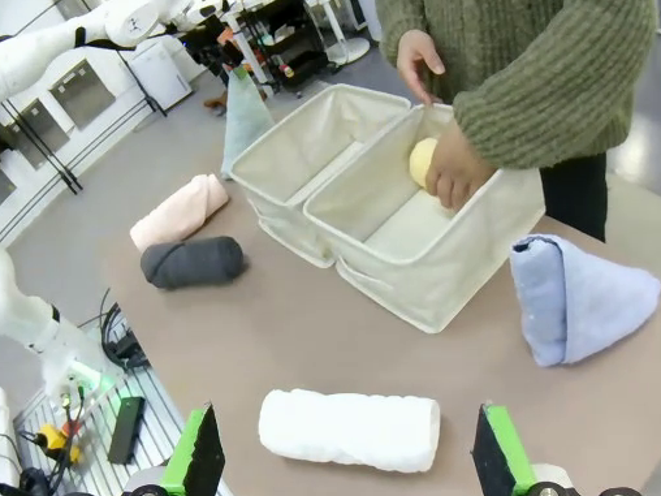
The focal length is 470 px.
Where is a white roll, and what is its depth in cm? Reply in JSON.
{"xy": [387, 434], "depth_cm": 47.4}
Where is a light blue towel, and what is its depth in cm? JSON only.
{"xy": [584, 301], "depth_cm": 44.6}
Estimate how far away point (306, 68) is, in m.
3.091
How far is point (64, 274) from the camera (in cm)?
284.7
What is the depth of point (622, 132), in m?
0.629
